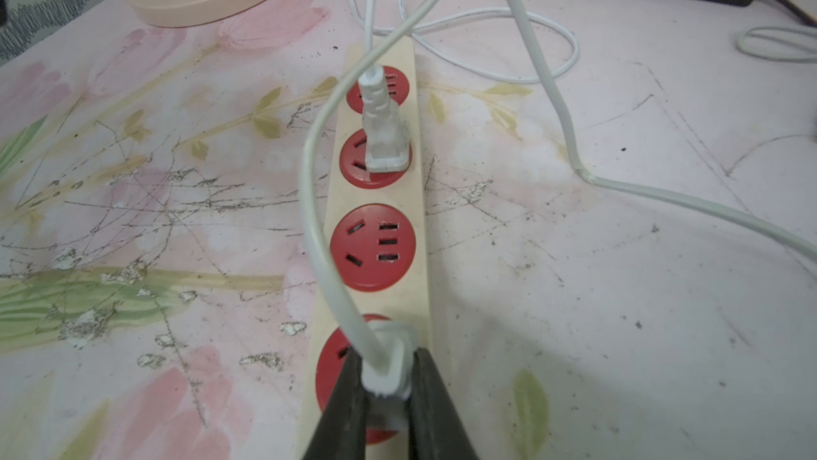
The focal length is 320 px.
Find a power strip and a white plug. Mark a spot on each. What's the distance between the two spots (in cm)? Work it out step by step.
Power strip: pixel (400, 300), depth: about 12.4 cm
White plug: pixel (384, 125), depth: about 13.7 cm
Difference in the image plane: about 6.5 cm
Depth difference = 13.7 - 12.4 = 1.3 cm
Total distance = sqrt(difference in the image plane^2 + depth difference^2) = sqrt(6.5^2 + 1.3^2) = 6.6 cm
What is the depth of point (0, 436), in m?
0.15
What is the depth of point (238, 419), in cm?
13.8
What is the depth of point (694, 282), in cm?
13.8
